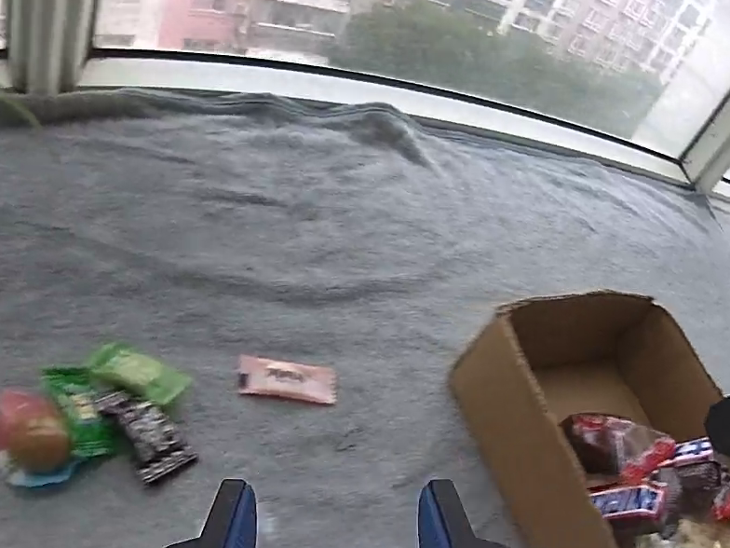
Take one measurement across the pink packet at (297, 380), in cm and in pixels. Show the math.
Physical span ≈ 5.2 cm
Edge pixels: (238, 373), (336, 386)
Apparent span = √((336 − 238)² + (386 − 373)²) = 99 px
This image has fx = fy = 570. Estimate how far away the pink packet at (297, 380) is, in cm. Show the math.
Distance from the camera = focal length × physical span / apparent span = 570 × 5.2 / 99 = 29.9 cm
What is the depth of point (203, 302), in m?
0.309
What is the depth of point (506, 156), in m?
0.559
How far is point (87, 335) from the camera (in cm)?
27.0
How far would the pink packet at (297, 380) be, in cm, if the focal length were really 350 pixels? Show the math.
Distance from the camera = focal length × physical span / apparent span = 350 × 5.2 / 99 = 18.4 cm
